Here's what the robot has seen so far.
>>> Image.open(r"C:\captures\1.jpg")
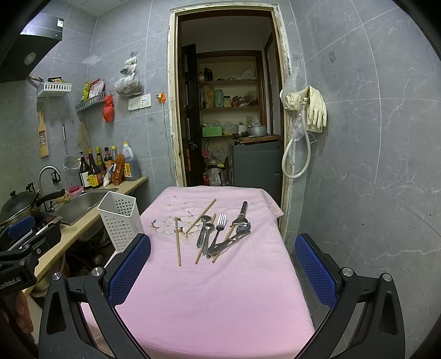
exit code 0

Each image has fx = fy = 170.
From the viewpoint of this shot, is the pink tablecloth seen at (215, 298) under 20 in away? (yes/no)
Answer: yes
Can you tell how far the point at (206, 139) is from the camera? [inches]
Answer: Depth: 91.1 in.
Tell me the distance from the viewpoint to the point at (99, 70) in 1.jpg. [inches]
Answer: I'd say 31.9 in.
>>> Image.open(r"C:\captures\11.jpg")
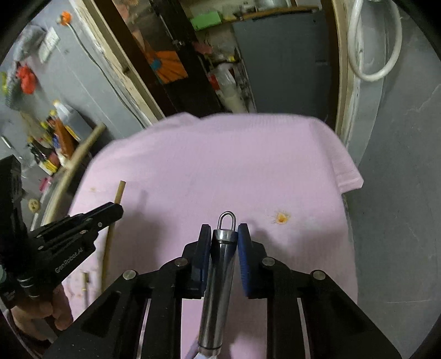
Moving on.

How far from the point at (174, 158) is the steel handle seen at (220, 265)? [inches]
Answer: Straight line: 6.7 in.
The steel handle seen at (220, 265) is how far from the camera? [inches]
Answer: Around 3.9 in.
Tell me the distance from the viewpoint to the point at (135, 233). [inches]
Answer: That's 7.3 in.
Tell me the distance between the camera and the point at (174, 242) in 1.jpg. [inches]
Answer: Roughly 18.0 in.
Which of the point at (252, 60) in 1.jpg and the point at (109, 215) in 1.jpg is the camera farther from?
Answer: The farther one is the point at (252, 60) in 1.jpg.
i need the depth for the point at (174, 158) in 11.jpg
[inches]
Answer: Roughly 9.0 in.
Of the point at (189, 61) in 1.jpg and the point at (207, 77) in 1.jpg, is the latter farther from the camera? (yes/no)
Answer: yes
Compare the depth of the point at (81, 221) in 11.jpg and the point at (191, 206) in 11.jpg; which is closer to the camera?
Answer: I'd say the point at (81, 221) in 11.jpg.
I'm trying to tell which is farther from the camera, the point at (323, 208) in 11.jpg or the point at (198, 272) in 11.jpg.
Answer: The point at (323, 208) in 11.jpg is farther.
